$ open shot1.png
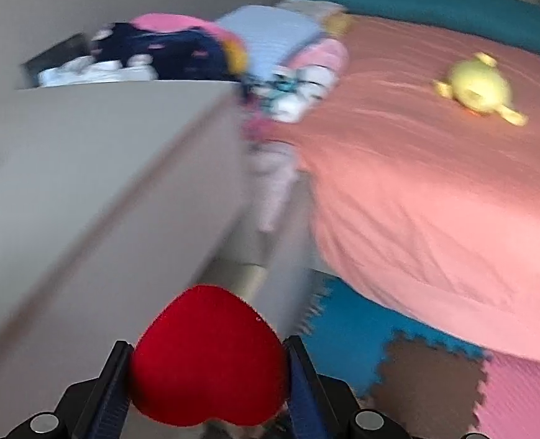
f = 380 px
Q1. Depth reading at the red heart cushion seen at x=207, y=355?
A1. 10.0cm

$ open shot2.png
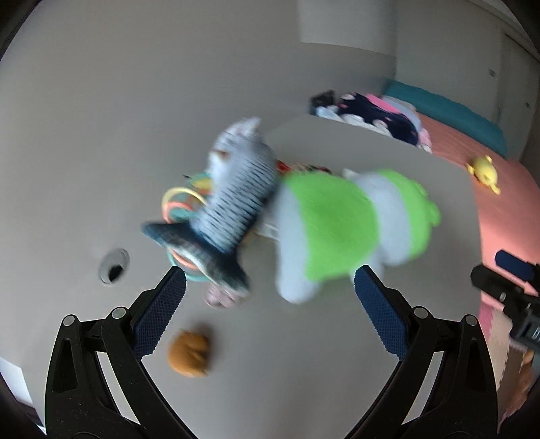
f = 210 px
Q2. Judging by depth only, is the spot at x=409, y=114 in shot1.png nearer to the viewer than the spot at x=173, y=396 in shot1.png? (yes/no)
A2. no

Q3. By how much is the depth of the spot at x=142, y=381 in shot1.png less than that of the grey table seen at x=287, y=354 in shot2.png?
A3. 7.0cm

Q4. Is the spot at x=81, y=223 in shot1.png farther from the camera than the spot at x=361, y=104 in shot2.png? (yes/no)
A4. no

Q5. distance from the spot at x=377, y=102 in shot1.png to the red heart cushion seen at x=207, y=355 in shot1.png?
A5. 95.5cm

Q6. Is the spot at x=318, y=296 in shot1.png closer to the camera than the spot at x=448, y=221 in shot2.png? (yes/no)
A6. no

